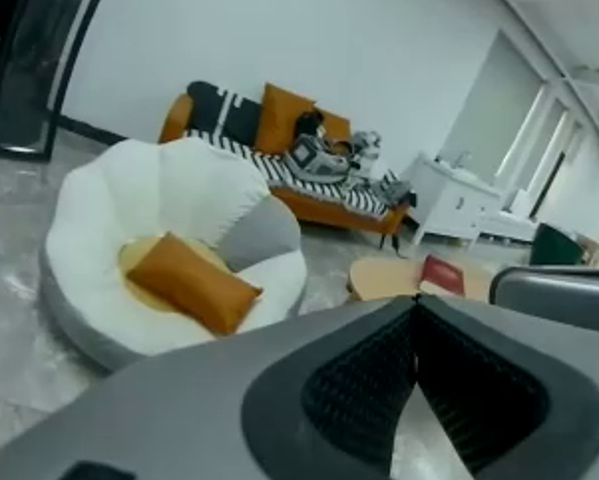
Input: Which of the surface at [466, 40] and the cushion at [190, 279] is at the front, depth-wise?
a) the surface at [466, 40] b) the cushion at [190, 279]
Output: b
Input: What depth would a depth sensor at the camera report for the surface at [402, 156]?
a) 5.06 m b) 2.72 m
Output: b
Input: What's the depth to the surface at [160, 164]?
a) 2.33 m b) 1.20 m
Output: b
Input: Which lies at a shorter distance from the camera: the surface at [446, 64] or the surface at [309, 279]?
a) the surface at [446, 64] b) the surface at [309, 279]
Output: b
